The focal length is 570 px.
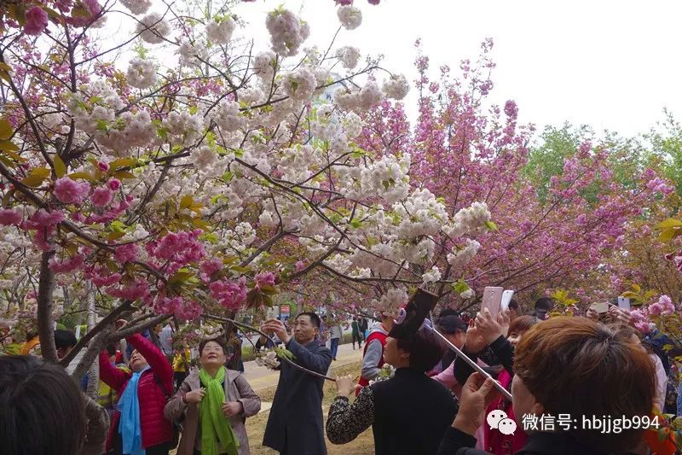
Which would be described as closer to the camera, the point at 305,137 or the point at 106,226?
the point at 106,226

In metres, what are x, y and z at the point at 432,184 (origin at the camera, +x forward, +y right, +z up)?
(8.66, 1.39, 0.64)

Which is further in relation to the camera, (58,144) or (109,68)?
(109,68)

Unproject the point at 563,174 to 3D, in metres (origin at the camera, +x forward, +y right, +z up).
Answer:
(10.61, 4.13, 0.98)

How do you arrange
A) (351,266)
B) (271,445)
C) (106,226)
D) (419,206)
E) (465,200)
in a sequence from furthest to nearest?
(465,200) > (351,266) > (271,445) > (419,206) > (106,226)

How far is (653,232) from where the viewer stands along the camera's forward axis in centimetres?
852

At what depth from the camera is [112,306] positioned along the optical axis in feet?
20.9

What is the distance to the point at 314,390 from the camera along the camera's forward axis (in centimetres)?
441

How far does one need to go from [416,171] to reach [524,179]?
21.4 ft

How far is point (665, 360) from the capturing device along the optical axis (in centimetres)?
423

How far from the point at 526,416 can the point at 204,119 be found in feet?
8.06

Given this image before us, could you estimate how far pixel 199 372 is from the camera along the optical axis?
4.41 m

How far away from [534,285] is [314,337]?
21.3 feet

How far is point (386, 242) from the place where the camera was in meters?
4.09

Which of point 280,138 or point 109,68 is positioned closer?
point 280,138

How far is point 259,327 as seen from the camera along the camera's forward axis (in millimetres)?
4391

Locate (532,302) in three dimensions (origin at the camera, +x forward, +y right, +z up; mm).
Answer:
(12883, 4305, -1688)

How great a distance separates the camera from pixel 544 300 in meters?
6.38

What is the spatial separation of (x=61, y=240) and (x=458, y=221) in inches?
97.1

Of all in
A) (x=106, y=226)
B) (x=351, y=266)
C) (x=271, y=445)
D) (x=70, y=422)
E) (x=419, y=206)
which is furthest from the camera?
(x=351, y=266)

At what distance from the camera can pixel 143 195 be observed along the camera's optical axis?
429cm

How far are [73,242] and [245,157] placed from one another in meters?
1.32

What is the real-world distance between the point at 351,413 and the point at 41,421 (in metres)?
1.62
